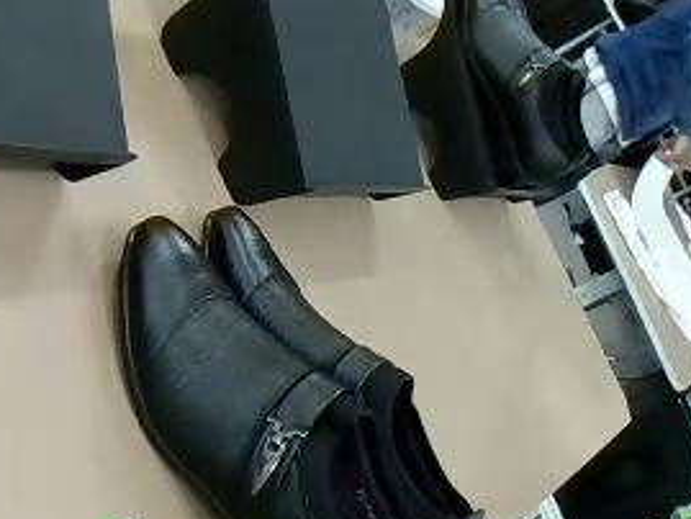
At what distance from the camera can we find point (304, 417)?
500mm

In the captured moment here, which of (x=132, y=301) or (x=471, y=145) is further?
(x=471, y=145)

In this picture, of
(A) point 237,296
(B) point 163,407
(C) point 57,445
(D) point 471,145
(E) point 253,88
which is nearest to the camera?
(C) point 57,445

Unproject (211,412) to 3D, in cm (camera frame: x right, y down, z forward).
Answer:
(-7.3, 8.3, 50.0)

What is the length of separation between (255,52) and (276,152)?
0.254ft

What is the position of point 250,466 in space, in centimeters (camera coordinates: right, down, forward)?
(-5.2, 11.0, 48.9)

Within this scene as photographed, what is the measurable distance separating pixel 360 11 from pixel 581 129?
14.86 inches

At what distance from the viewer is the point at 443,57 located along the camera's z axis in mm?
1025

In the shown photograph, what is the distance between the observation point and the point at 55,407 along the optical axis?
0.468 meters

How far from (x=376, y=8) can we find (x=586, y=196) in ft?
4.709

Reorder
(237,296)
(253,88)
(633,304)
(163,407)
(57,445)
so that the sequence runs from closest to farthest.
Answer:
(57,445)
(163,407)
(237,296)
(253,88)
(633,304)

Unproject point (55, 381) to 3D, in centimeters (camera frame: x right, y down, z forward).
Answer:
(-15.5, 6.4, 47.7)

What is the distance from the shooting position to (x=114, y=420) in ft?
1.633

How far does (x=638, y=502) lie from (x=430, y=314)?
148.2 centimetres

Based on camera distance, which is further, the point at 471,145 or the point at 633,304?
the point at 633,304

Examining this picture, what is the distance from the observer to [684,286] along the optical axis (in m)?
2.500

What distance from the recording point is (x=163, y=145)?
653mm

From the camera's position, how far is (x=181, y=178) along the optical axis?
653 millimetres

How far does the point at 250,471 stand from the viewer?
48.9 cm

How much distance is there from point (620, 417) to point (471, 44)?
541mm

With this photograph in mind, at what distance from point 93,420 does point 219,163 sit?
0.270m

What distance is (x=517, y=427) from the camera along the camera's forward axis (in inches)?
36.27

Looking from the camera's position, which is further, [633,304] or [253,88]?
[633,304]
